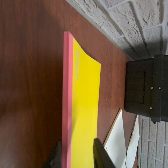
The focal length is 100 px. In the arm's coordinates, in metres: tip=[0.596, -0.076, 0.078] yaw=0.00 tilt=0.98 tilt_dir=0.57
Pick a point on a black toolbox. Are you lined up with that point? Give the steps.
Black toolbox: at (158, 89)
Going straight down, the gripper lands at: (73, 138)
Gap right in the picture: about 0.341 m
Gap up in the picture: about 0.029 m
Picture right, in the arm's axes = (cos(yaw), sin(yaw)) = (cos(0.00), sin(0.00)) = (1.000, 0.000)
Picture up, in the arm's axes = (-sin(yaw), cos(yaw)) = (0.000, 1.000)
Move = gap right * picture right + gap up * picture up = 0.341 * (1.000, 0.000) + 0.029 * (0.000, 1.000) = (0.341, 0.029) m
New position = tip + move = (0.596, -0.076) + (0.341, 0.029) = (0.937, -0.047) m
Length of the move = sqrt(0.341^2 + 0.029^2) = 0.342 m
Lined up (within 0.02 m)? 0.342 >= 0.02, so no
